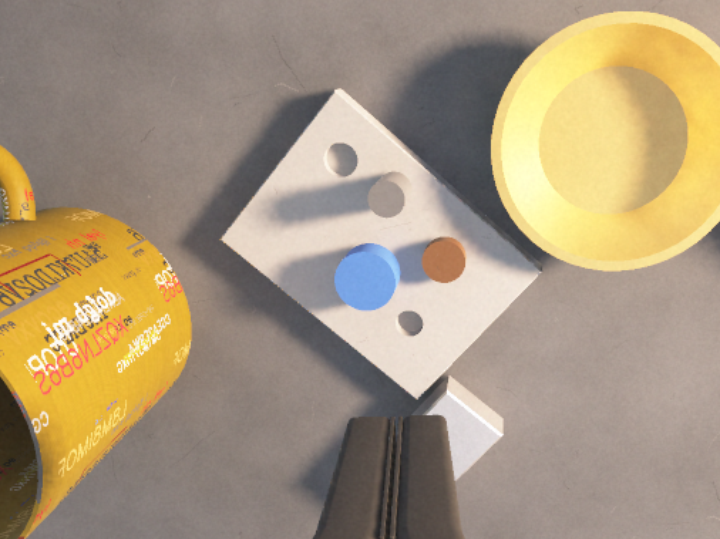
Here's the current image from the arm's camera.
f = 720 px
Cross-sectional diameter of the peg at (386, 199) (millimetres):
12 millimetres
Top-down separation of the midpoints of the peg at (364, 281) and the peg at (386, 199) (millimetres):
32 millimetres
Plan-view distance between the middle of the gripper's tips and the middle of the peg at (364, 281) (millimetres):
27 millimetres
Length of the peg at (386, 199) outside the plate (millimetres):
19 millimetres
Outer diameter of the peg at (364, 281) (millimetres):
21 millimetres
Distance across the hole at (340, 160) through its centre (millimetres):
12 millimetres
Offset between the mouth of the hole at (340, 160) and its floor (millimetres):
4 millimetres
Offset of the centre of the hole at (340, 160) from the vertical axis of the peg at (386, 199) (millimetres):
21 millimetres
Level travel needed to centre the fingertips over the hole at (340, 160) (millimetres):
55 millimetres
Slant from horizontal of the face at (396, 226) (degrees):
0°
